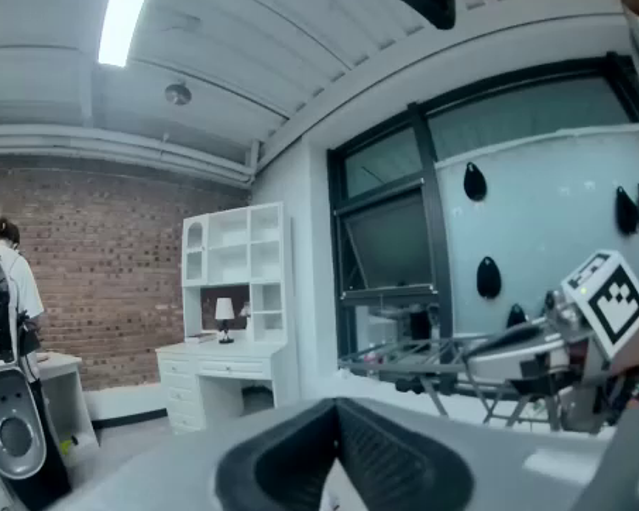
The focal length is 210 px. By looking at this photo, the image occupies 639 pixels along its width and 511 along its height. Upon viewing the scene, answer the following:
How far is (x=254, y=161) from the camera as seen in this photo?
2269 millimetres

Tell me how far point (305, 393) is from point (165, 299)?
158.9 cm

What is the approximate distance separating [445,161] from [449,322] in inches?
43.99

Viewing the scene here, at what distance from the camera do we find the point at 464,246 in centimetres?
122.8

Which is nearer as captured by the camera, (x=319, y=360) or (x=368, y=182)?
(x=319, y=360)

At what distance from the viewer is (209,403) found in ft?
4.08

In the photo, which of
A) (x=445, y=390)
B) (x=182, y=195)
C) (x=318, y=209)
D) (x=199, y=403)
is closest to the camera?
(x=445, y=390)

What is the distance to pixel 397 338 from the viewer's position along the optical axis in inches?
63.48

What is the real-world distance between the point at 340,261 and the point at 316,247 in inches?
9.88

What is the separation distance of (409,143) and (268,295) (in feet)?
5.89

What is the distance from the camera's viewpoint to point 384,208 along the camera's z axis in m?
1.73

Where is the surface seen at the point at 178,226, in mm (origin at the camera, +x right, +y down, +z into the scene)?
(-1443, -335, 2002)

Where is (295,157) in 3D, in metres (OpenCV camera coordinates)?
(-0.238, -0.976, 2.069)

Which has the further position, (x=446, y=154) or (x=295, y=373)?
(x=295, y=373)

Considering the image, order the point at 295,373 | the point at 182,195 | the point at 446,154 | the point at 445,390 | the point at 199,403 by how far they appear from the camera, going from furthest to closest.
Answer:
the point at 182,195 → the point at 295,373 → the point at 446,154 → the point at 199,403 → the point at 445,390

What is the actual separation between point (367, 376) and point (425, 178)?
1.57 m

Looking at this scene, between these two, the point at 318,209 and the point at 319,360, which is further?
the point at 318,209

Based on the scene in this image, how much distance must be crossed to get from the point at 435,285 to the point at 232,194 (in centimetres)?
238.1

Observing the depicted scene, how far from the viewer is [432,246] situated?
1286 millimetres

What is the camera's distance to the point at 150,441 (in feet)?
3.29

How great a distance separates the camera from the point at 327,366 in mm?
1614

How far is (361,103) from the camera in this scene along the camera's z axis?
1545mm

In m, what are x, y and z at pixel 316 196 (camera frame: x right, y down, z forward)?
(-0.026, -0.518, 1.884)
